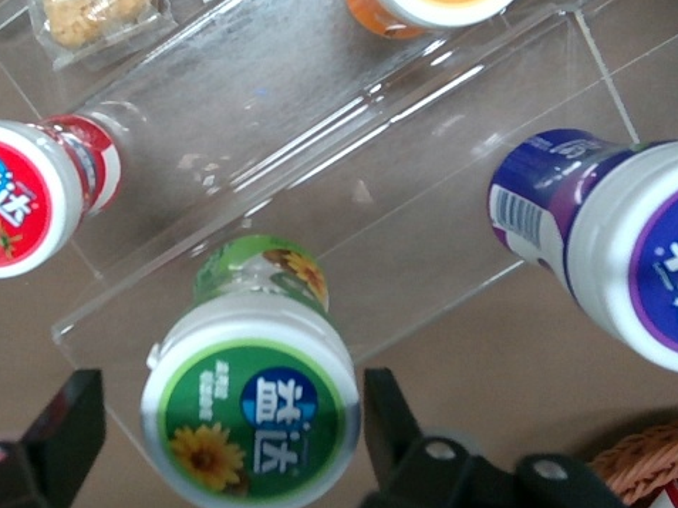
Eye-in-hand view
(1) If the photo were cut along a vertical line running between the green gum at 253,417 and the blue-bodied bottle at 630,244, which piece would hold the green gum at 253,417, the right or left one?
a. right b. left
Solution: b.
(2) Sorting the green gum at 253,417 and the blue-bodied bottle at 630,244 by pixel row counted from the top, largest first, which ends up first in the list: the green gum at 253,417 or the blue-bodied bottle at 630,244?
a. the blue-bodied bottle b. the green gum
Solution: b.
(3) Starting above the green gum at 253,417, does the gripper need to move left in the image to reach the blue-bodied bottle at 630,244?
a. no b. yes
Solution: a.
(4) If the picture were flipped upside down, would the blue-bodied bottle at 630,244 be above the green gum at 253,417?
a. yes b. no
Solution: b.
